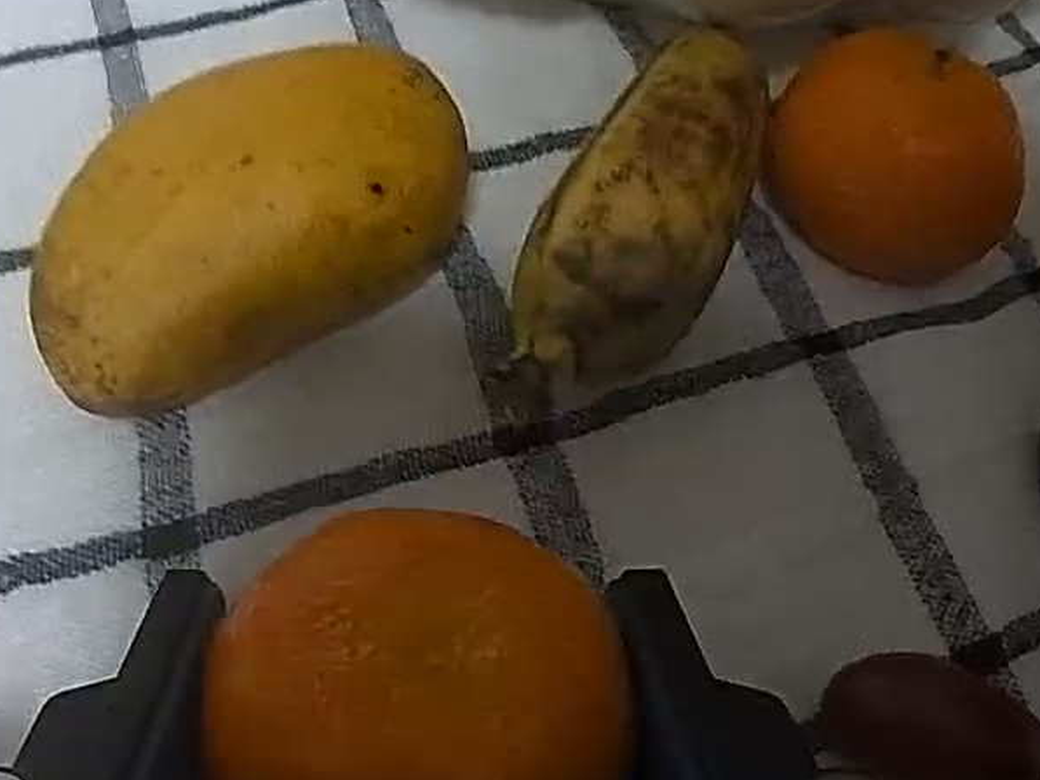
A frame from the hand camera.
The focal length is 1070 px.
Rebuilding this photo as paper cutout layers, should the spotted banana be placed in front of the orange located at column 417, row 719?
no
A caption banner slides in from one edge of the photo. From which edge, top or bottom, must it come to cover the orange located at column 417, row 719 before the mango?
bottom
Quick one: tapping the spotted banana to move it farther from the orange located at column 417, row 719. right or left side, as seen in the image?
left
If the gripper always grabs whichever remaining object is closest to the camera, would it grab the mango earlier than the orange located at column 417, row 719?
no
Which direction, left or right, must x grow across the image so that the orange located at column 417, row 719 gets a smaller x than the mango?
left
Of the spotted banana and the mango, how many sit further right in the photo than the mango: one or none?
one
